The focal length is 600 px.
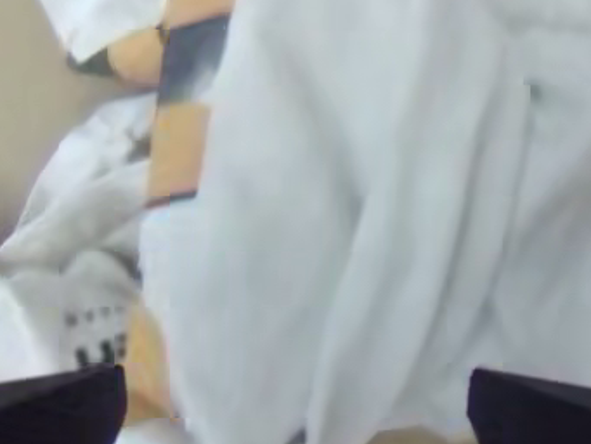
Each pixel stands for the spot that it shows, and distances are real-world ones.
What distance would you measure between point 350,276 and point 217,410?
4.5 centimetres

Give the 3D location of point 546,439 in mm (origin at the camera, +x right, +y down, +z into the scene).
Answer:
(37, 32, 79)

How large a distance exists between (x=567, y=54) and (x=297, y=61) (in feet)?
0.40

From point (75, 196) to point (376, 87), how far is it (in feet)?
0.45

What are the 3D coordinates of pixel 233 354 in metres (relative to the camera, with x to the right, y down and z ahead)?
(-0.014, 0.031, 0.136)

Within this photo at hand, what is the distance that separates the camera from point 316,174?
14.3cm

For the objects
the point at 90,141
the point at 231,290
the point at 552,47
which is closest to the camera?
the point at 231,290

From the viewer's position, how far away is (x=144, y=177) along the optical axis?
0.23 metres

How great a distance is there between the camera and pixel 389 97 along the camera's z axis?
0.15 metres

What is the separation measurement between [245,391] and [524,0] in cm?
17.8

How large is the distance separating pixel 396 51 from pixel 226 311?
7.8cm

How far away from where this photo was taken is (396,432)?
224 millimetres

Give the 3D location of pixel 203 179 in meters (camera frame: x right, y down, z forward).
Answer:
(-0.022, -0.010, 0.145)

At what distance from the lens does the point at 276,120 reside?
0.14 metres

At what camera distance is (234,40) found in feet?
0.49

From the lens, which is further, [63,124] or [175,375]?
[63,124]

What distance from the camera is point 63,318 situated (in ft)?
0.69

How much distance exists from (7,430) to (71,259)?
16.8 centimetres

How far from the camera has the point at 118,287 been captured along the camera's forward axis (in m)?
0.22

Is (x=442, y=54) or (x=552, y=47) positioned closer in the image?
(x=442, y=54)

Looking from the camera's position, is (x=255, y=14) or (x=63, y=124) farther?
(x=63, y=124)

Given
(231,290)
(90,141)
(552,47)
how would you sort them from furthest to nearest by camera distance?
(90,141), (552,47), (231,290)

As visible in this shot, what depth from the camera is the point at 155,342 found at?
14.1 cm
